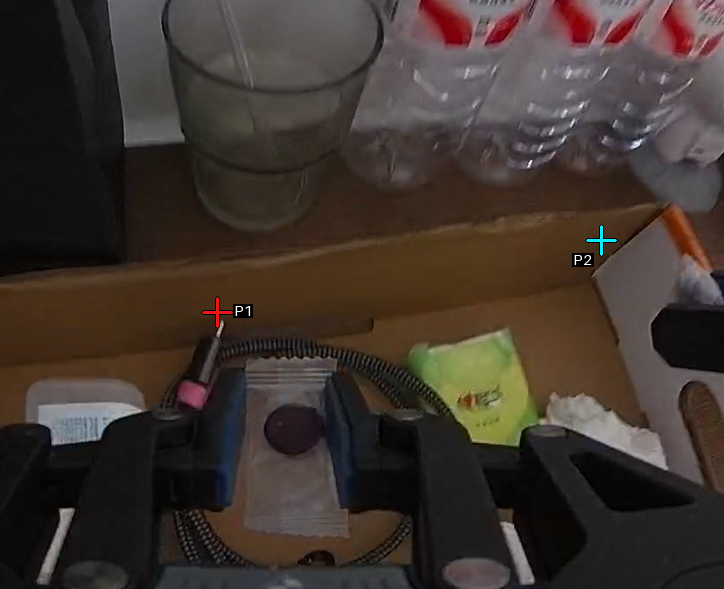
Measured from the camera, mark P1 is 10.0 inches away.
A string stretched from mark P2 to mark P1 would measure 7.0 inches.
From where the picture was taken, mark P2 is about 11.7 inches away.
